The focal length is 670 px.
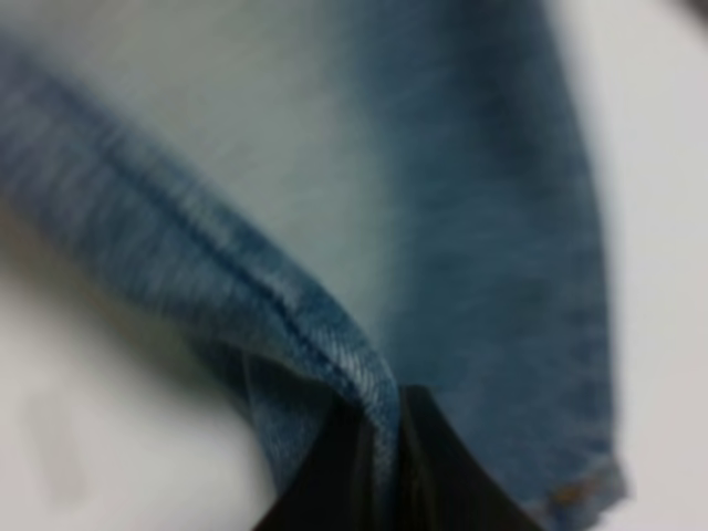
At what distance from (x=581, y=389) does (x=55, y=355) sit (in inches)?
6.05

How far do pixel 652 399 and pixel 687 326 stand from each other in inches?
1.08

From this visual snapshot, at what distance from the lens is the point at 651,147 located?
21.4 centimetres

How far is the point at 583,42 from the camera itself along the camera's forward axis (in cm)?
20.1

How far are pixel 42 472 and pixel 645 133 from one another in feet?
0.641

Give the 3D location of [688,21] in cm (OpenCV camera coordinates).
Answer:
(10.4, -7.6, 21.2)

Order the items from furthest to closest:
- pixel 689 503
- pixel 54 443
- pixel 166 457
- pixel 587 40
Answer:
1. pixel 587 40
2. pixel 54 443
3. pixel 166 457
4. pixel 689 503

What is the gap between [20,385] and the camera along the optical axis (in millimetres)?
158

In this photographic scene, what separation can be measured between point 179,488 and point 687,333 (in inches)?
7.22

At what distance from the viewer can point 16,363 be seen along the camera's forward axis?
157 mm

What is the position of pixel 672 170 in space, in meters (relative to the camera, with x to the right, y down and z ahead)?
(0.101, -0.031, 0.218)

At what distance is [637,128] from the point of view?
21.2 cm

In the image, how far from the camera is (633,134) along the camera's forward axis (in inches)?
8.32

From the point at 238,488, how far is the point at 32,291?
71 millimetres

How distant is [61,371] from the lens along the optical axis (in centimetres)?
16.1

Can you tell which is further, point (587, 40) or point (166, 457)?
point (587, 40)

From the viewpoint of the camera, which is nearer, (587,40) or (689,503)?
(689,503)

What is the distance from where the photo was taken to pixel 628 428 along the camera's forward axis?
0.100 metres

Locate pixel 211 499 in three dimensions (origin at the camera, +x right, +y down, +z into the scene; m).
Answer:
(-0.037, 0.060, 0.175)

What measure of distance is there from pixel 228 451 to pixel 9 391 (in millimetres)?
54

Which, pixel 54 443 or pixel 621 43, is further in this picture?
pixel 621 43

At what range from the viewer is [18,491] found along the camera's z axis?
162mm

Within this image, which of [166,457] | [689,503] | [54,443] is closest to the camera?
[689,503]
